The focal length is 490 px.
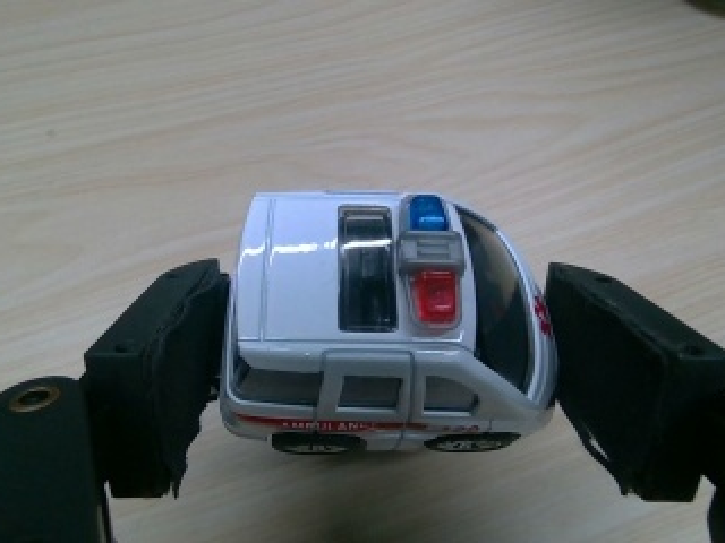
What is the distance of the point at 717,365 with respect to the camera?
0.066 metres

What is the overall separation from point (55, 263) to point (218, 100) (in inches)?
3.75

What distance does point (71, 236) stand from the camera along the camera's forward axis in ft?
0.543

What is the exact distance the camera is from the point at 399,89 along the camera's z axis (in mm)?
214

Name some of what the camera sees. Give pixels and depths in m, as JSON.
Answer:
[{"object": "white toy ambulance", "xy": [388, 324], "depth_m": 0.075}]

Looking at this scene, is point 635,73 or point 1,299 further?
point 635,73

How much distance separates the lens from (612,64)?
23.0 centimetres

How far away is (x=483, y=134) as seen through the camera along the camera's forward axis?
0.200 meters

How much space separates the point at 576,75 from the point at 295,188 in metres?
0.141

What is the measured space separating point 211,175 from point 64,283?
0.064m

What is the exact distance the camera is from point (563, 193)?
185 millimetres

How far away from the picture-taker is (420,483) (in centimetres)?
12.7

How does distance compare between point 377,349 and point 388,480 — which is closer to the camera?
point 377,349

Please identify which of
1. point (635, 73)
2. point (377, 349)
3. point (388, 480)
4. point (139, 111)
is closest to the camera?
point (377, 349)

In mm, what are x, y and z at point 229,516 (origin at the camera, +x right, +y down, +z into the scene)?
(-33, 62, 121)

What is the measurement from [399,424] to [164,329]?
0.130 ft

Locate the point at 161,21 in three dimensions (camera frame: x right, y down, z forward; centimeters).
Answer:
(-10.1, -12.6, 24.0)

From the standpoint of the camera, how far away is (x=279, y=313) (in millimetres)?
74
